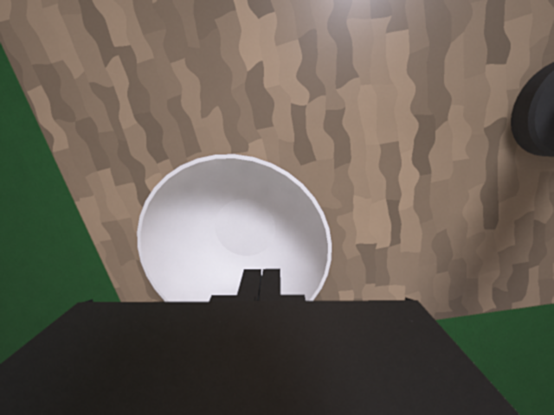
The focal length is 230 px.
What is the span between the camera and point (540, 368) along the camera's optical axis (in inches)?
50.08

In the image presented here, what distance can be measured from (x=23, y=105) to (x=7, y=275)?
89.8 centimetres

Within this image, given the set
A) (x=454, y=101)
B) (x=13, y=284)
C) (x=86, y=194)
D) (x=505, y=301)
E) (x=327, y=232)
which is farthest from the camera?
(x=13, y=284)

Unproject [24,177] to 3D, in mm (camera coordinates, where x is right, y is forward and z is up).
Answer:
(-1162, 1067, 137)

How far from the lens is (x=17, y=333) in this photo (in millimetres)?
1328

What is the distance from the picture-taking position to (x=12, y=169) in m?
1.06

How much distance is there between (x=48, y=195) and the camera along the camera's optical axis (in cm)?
108.8

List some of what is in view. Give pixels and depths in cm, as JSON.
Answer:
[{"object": "bowl", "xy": [231, 229], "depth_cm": 26.7}]

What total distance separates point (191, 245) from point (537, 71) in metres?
0.38

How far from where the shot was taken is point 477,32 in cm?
21.0

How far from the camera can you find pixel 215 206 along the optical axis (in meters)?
0.26

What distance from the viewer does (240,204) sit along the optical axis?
0.26 metres

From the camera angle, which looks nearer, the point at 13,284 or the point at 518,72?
the point at 518,72

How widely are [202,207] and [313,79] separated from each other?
17.3 centimetres

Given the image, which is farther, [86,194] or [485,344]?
[485,344]

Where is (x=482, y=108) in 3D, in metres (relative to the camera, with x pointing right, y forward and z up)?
(0.201, 0.227, 0.097)

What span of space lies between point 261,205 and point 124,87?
0.18 m

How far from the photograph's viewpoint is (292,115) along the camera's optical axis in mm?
235
